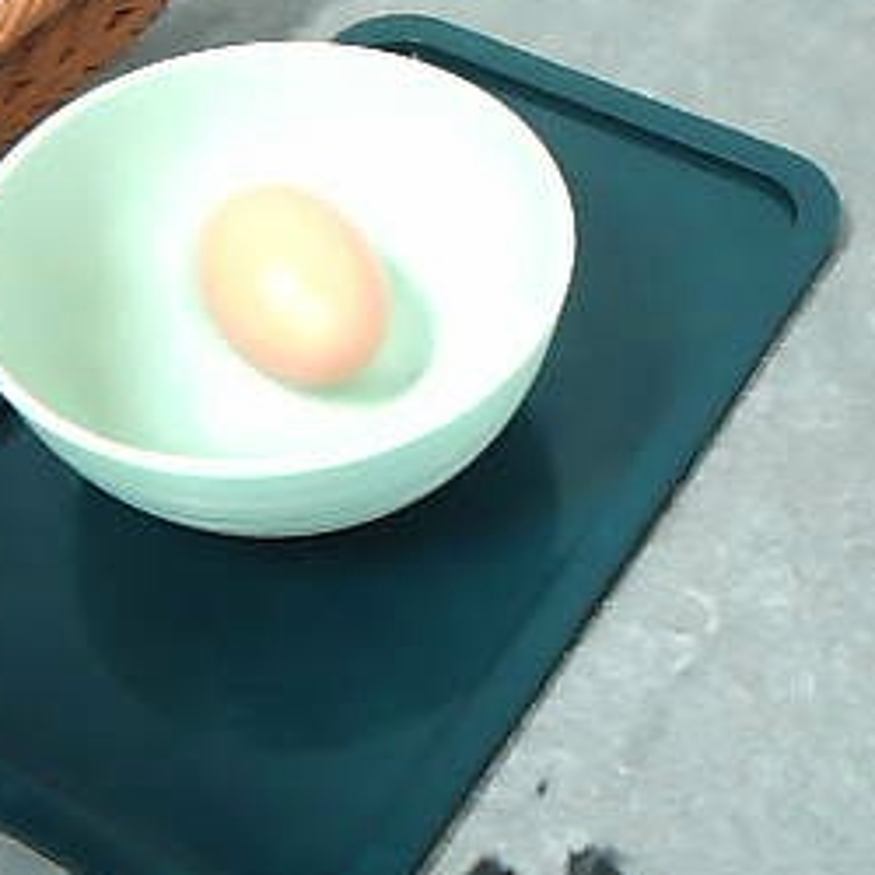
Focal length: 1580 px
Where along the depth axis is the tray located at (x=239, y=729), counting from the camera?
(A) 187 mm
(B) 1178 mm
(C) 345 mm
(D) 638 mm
(C)
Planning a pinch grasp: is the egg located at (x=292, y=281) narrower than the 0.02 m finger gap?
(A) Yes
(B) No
(B)
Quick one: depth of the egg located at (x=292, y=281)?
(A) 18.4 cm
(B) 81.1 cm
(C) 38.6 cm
(C)
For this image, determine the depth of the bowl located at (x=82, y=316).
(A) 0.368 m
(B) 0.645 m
(A)
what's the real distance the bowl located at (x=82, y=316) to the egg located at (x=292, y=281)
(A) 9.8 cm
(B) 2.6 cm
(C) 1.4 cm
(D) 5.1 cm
(D)
